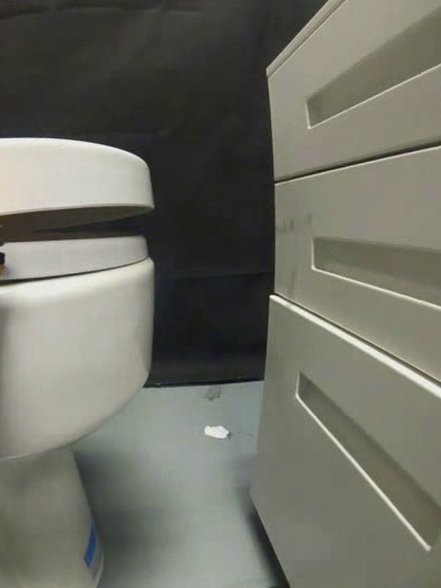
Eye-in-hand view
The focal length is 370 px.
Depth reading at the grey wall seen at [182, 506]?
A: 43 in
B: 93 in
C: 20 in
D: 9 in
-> C
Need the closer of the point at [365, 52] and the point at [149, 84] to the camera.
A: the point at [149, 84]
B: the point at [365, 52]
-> B
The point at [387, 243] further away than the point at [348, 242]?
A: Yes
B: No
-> B
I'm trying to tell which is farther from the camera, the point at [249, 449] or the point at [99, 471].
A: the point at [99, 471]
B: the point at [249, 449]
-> B
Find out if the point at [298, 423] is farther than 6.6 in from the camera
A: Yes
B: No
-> A
